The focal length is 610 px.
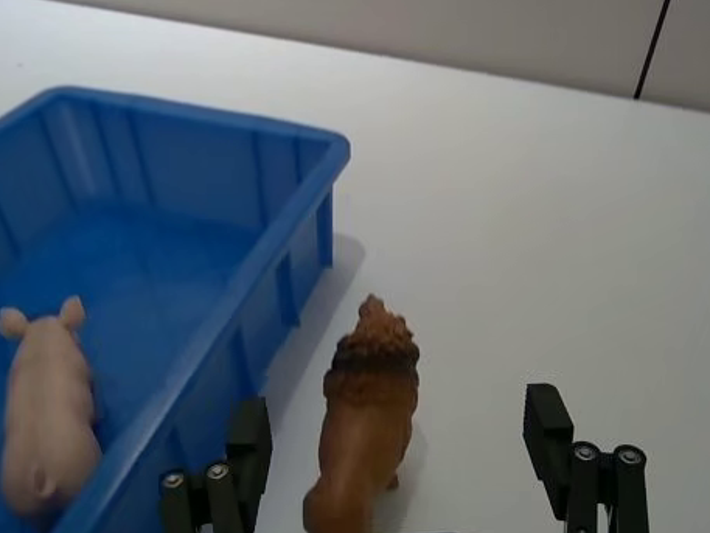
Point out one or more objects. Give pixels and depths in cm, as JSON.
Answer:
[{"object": "pink pig", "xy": [47, 409], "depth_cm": 20.8}, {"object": "white table", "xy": [633, 235], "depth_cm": 36.5}, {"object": "blue bin", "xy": [292, 139], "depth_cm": 30.8}, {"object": "brown lion", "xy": [364, 409], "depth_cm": 20.7}]

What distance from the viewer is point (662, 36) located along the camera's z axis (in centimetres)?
45.8

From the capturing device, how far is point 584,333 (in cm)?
30.8

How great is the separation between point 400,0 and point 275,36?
0.434ft

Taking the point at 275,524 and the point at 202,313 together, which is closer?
the point at 275,524

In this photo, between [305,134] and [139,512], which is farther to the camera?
[305,134]

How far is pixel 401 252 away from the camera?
35.3 cm

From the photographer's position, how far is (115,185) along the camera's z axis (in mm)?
370

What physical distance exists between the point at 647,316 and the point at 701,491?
9.9 centimetres

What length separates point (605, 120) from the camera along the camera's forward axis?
1.515ft

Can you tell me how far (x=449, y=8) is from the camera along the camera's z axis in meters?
0.508

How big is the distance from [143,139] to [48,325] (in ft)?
0.444

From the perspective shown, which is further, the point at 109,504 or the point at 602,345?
the point at 602,345

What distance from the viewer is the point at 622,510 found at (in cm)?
13.6

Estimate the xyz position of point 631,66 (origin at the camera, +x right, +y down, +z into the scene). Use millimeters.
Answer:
(223, -162, 479)

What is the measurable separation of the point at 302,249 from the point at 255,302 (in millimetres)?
50

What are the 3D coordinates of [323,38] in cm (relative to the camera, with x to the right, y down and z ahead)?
(-2.9, -21.4, 56.7)

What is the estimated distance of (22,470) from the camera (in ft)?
0.635
